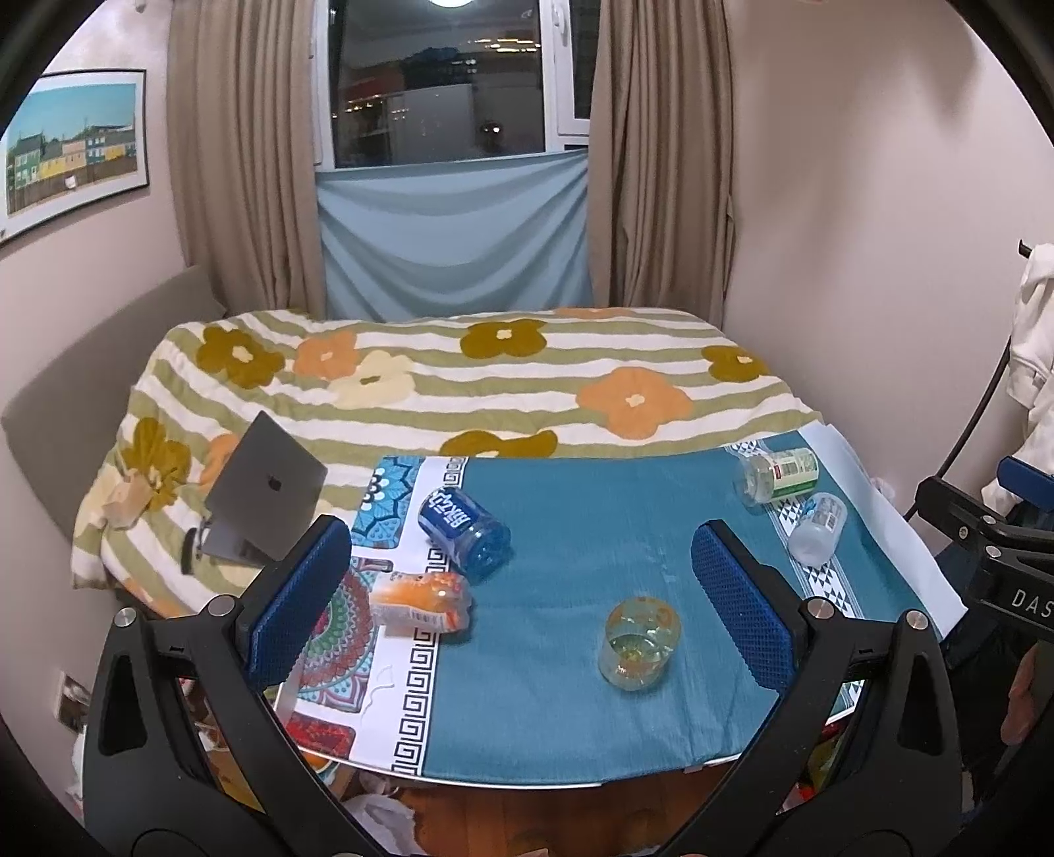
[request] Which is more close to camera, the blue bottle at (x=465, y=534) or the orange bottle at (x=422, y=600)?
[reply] The orange bottle.
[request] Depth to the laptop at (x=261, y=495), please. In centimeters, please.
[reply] 60.1 cm.
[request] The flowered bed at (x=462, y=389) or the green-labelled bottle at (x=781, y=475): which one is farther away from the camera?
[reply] The flowered bed.
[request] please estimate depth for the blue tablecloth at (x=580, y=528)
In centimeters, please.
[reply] 43.7 cm.
